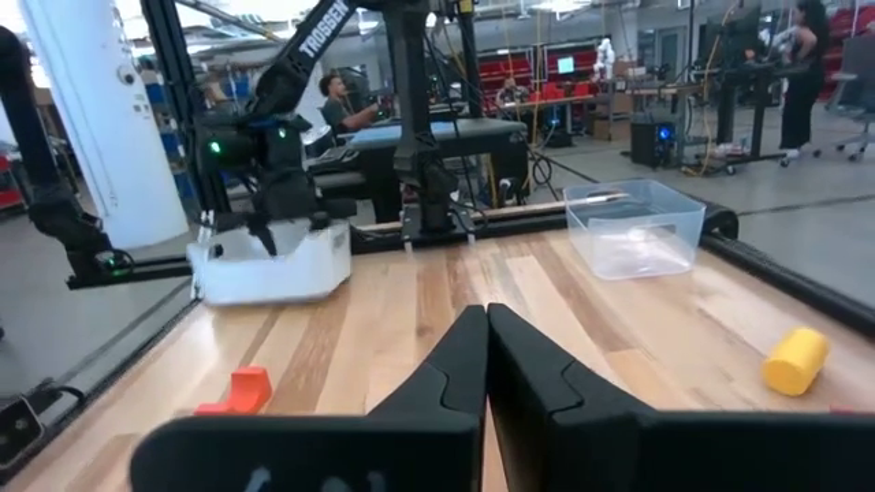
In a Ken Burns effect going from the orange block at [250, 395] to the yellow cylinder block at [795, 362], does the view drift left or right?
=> right
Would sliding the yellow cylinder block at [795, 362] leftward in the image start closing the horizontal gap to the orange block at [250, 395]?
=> yes
